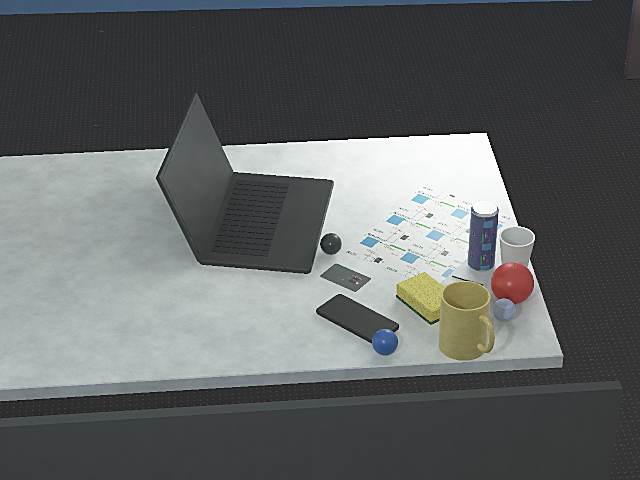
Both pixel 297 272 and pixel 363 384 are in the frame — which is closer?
pixel 297 272

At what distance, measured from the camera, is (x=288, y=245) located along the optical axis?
301.6 cm

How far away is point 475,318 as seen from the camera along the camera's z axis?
105.90 inches

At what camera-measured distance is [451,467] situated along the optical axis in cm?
246.6

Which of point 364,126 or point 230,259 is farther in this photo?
point 364,126

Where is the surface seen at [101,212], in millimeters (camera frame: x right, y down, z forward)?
(-448, -56, 3135)

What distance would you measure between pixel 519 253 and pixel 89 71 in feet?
8.534

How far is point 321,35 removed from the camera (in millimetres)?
5367

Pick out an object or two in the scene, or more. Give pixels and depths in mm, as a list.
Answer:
- ball (385, 342): 2724 mm
- laptop (239, 204): 3135 mm

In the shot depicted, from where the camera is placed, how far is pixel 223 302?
288.5cm

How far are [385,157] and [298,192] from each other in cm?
24.3

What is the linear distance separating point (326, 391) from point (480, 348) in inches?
44.36

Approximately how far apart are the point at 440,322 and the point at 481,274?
0.252 metres

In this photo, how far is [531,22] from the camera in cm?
544.4

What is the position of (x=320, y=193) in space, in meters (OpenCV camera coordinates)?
(0.001, -0.096, 3.169)

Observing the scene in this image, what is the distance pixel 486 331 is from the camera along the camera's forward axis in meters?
2.734

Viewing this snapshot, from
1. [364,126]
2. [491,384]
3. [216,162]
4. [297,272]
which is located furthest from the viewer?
[364,126]

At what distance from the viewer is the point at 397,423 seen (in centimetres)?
240.1
